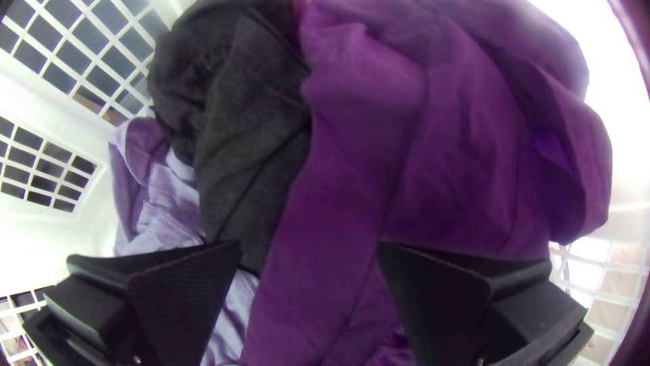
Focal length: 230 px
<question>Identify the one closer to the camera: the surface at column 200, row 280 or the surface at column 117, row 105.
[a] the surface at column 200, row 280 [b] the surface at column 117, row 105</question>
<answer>[a]</answer>
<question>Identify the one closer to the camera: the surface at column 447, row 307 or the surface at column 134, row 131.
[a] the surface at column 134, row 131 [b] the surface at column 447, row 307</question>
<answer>[b]</answer>
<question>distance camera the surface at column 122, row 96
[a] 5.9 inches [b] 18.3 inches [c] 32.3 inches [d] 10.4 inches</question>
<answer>[a]</answer>
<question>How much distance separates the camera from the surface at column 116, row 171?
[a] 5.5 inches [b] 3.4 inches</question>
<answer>[a]</answer>
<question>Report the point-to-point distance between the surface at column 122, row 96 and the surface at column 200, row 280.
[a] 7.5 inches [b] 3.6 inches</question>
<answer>[a]</answer>
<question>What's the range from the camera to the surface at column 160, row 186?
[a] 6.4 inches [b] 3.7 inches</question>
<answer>[a]</answer>
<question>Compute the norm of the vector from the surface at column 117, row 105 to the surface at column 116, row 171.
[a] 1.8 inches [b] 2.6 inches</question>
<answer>[b]</answer>
